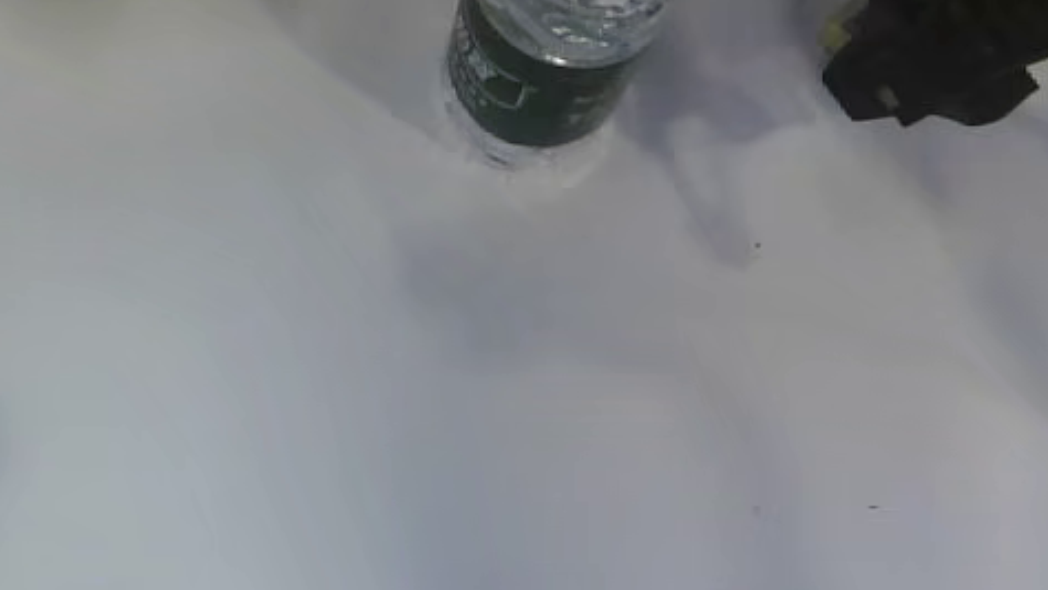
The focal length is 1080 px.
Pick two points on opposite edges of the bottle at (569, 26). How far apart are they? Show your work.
Real size ≈ 5.5 cm
Edge pixels: (461, 2), (646, 44)
Size in pixels = √((646 − 461)² + (44 − 2)²) = 190 px
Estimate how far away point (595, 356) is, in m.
0.379
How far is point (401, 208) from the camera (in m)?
0.383
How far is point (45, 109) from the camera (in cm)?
37.7
